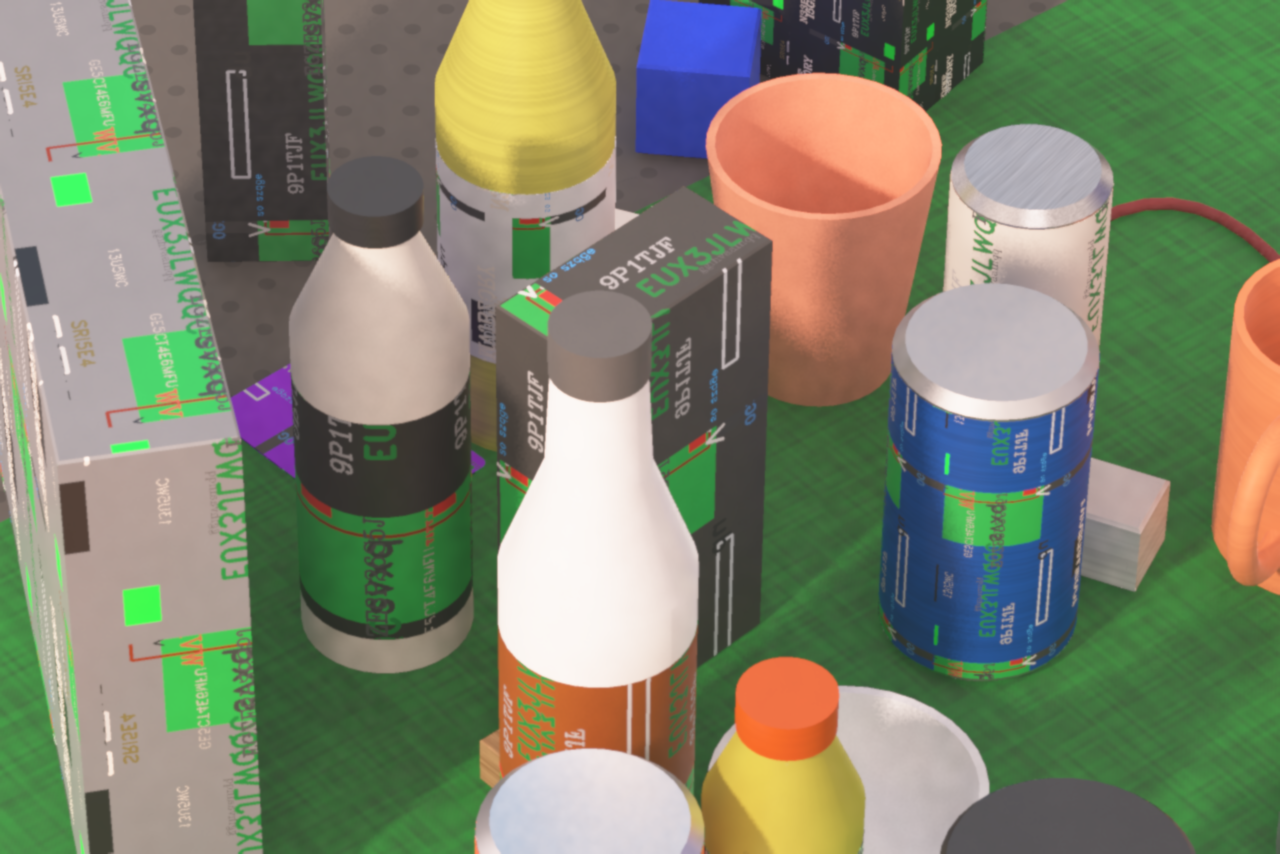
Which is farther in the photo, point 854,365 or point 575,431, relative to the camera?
point 854,365

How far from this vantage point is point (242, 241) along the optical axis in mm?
1913

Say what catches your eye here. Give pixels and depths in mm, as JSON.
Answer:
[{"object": "cup", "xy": [829, 221], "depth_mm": 1791}, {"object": "bottle", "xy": [382, 432], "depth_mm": 1689}]

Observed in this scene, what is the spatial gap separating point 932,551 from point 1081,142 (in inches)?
5.79

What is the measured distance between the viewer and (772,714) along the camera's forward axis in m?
1.55

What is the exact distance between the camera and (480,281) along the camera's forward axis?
179.4 cm

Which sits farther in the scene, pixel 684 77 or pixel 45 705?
pixel 684 77

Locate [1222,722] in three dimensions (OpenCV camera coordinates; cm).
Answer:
(19.0, 9.6, 174.5)

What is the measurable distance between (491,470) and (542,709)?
243mm

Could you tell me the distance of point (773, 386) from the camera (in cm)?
186.0

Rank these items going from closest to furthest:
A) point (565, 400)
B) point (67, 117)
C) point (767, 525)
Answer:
point (565, 400), point (67, 117), point (767, 525)

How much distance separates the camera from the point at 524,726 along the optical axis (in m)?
1.61

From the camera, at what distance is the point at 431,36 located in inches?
79.60

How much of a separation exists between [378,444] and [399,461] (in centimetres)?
1.0

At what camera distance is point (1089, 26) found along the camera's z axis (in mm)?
2027

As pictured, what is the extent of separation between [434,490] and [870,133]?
0.778ft

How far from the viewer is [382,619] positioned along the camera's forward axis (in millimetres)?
1742

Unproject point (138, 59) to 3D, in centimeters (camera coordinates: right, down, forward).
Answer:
(-15.6, -11.5, 166.7)
